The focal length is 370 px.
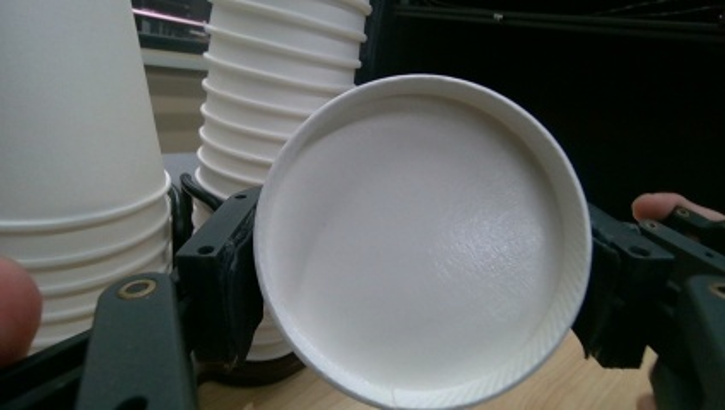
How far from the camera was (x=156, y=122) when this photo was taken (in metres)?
1.461

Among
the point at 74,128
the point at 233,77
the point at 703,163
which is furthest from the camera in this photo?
the point at 703,163

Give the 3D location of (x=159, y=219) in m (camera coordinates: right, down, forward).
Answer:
(-0.095, 0.007, 0.175)

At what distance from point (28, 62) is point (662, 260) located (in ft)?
0.603

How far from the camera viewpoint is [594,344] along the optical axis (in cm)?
7.8

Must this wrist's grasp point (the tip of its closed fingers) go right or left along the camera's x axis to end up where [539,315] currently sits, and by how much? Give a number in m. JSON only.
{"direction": "right", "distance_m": 0.028}

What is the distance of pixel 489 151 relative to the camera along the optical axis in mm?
85

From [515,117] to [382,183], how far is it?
32mm

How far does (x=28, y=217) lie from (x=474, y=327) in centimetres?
15.6

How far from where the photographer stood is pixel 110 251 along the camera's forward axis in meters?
0.153

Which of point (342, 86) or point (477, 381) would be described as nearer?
point (477, 381)

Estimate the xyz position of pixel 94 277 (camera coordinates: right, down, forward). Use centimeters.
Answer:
(-11.1, 3.1, 15.3)

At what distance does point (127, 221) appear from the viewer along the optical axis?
157 mm

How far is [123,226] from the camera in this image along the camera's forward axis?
0.511 feet

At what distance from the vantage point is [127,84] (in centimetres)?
15.1

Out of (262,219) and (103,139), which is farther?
(103,139)

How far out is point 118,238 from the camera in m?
0.155

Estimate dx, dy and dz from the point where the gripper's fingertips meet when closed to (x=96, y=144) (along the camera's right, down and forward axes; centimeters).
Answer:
(-11.3, -3.0, 3.0)

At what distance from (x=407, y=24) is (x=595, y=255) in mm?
1550

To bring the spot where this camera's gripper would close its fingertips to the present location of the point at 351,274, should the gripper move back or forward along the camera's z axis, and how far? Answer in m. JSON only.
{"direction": "back", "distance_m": 0.029}

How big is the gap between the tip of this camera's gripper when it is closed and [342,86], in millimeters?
117

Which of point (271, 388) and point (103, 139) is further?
point (271, 388)

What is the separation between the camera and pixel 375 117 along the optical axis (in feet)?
0.273

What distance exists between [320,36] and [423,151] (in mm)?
124

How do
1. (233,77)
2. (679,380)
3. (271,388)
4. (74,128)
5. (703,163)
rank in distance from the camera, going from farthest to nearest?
1. (703,163)
2. (271,388)
3. (233,77)
4. (74,128)
5. (679,380)

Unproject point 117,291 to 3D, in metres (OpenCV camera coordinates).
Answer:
(-0.044, 0.016, 0.067)

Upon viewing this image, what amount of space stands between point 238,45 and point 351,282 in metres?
0.145
